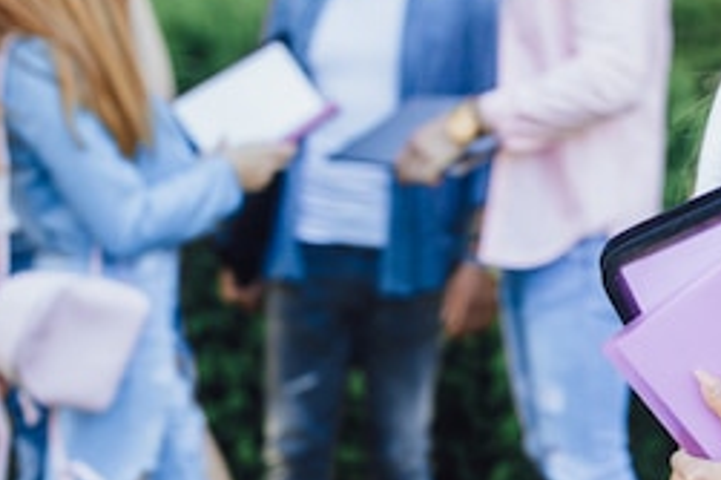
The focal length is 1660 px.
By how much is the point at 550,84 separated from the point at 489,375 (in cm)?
225

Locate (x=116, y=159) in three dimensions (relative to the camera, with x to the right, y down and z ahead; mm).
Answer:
(-461, -153, 3236)

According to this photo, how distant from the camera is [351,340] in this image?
4.31 meters

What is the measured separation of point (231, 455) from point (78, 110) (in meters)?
2.75

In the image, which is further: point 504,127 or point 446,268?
point 446,268

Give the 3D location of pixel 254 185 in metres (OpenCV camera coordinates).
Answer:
(-0.22, -0.12, 3.55)

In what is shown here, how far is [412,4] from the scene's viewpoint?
4.13 m

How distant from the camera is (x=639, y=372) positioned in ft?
4.77

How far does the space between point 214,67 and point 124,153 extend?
11.3 feet

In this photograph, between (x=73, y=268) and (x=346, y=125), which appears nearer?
(x=73, y=268)

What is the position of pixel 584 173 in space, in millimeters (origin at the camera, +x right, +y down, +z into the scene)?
(483, -143, 3551)

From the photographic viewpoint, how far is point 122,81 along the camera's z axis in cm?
325

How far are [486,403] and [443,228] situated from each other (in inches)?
62.6

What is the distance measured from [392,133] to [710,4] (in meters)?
7.87

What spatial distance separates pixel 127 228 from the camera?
3228 mm

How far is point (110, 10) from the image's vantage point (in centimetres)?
330

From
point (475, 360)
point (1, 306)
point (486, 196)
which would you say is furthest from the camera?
point (475, 360)

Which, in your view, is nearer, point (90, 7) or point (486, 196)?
point (90, 7)

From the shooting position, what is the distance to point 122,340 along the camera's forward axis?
319 cm

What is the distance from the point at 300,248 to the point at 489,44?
693mm

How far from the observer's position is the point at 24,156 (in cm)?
328

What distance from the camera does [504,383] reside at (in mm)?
5457

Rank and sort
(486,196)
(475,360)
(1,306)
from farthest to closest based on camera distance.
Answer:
(475,360), (486,196), (1,306)
